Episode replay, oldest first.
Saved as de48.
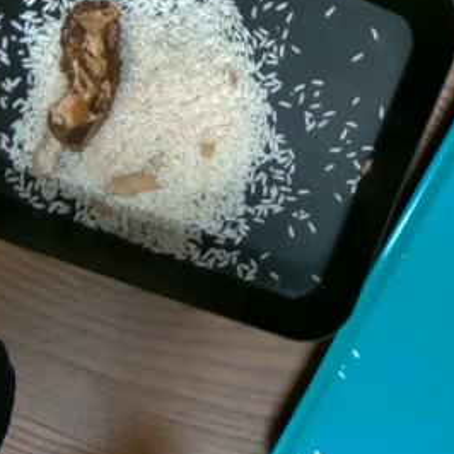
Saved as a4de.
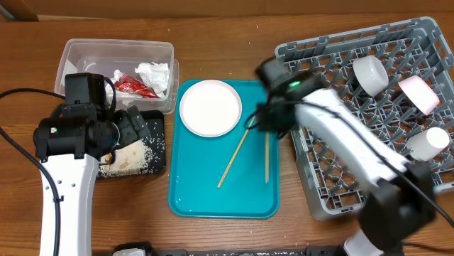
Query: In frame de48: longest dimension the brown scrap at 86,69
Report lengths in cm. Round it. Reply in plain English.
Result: I'd put the brown scrap at 86,69 at 7 cm.
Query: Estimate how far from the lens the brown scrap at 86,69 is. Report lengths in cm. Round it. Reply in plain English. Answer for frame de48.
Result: About 26 cm from the camera.
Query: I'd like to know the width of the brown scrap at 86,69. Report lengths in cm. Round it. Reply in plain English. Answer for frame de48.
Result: Maybe 3 cm.
